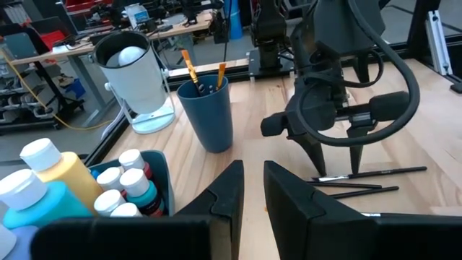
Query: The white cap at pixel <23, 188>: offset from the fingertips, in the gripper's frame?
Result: left by 181 millimetres, down by 52 millimetres and forward by 64 millimetres
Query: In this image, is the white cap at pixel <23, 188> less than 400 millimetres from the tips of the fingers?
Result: yep
